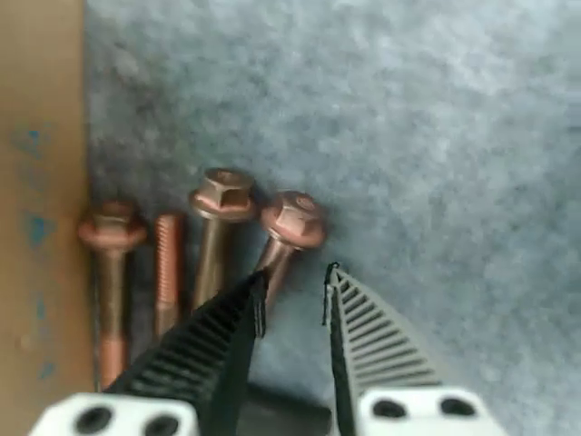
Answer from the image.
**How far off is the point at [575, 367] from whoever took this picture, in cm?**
13.2 centimetres, roughly.

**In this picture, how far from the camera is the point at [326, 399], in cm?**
Somewhere near 14.7 centimetres.

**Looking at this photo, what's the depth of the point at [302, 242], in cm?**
11.8 centimetres from the camera.

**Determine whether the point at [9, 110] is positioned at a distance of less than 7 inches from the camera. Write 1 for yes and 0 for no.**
1

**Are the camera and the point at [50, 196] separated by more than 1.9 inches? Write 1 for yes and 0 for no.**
1

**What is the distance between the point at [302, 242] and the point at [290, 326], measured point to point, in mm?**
Around 37 millimetres, point to point.

